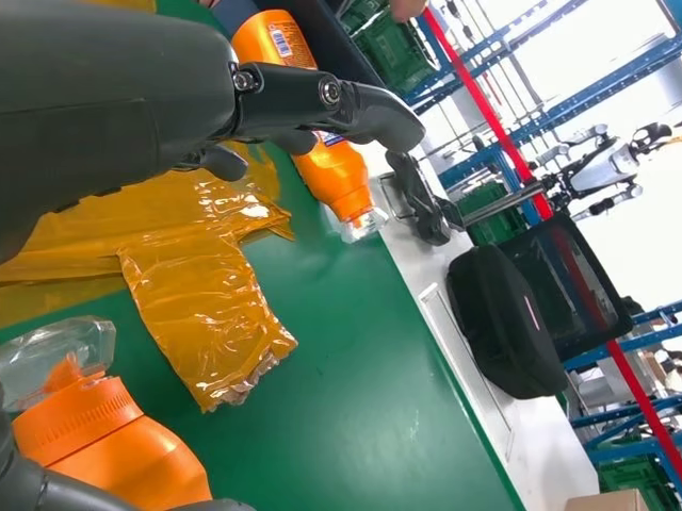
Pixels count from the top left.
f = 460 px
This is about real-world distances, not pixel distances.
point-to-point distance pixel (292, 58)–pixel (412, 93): 200.0 centimetres
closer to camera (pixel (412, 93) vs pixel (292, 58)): pixel (292, 58)
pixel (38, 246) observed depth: 24.2 centimetres
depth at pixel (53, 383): 18.7 centimetres
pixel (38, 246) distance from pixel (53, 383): 9.3 centimetres
